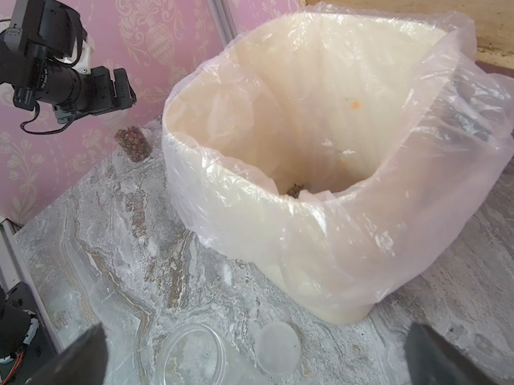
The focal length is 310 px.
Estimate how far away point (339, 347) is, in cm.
36.3
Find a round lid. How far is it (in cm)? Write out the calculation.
Position in the image: (276, 342)
Endpoints: (254, 348), (300, 348)
Apparent size = 300 - 254 = 46 px
Actual size ≈ 5.7 cm
Distance = focal length × actual size / apparent size = 310 × 5.7 / 46 = 38.4 cm
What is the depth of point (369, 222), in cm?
16.4
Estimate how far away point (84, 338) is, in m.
0.085
